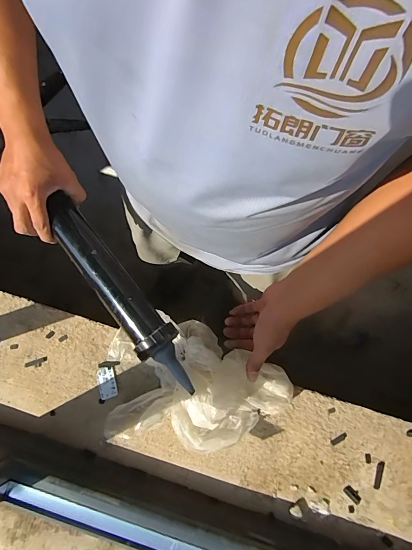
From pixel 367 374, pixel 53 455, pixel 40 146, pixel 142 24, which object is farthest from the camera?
pixel 367 374

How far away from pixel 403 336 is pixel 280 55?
163.8 centimetres

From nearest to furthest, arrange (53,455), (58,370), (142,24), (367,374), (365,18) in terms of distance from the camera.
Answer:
(365,18) → (142,24) → (53,455) → (58,370) → (367,374)

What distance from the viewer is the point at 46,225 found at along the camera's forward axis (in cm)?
46.5

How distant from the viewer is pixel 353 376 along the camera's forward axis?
1.558 meters

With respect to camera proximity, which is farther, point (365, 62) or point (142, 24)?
point (142, 24)

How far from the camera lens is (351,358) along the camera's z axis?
5.266 feet

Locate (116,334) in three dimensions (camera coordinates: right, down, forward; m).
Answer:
(-0.157, 0.104, 0.592)

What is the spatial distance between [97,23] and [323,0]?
0.428ft

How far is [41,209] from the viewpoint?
451 millimetres

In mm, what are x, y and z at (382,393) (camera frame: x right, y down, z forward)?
(721, 488, 1452)

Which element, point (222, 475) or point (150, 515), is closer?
point (150, 515)

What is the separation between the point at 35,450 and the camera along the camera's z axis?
502 millimetres

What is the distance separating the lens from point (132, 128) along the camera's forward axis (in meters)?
0.268

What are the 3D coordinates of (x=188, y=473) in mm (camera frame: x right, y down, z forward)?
(-28, 315, 541)

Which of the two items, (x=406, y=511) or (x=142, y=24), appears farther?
(x=406, y=511)

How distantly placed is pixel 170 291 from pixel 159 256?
0.402 meters

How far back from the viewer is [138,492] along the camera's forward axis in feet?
1.606

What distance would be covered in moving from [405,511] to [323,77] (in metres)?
0.650

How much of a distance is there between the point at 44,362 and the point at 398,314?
60.21 inches

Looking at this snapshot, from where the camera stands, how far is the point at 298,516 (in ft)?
1.722

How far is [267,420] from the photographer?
578 mm

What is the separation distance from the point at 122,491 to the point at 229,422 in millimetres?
182
